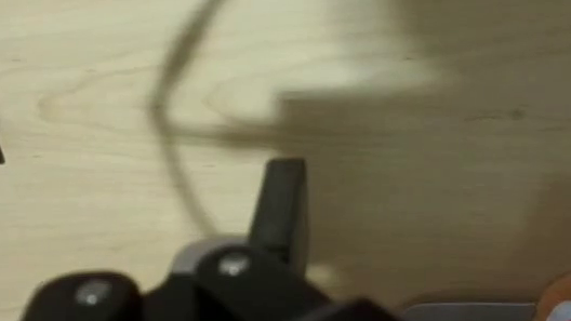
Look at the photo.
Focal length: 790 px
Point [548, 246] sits 42.7 cm from the camera.
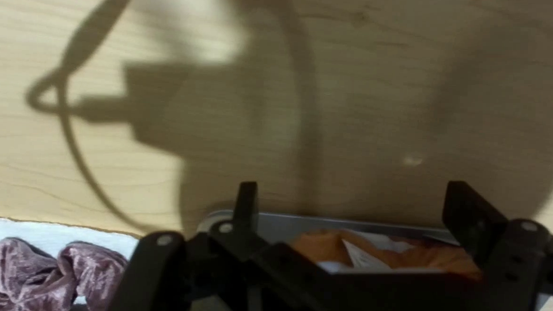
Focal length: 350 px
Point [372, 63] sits 16.5 cm from the camera.
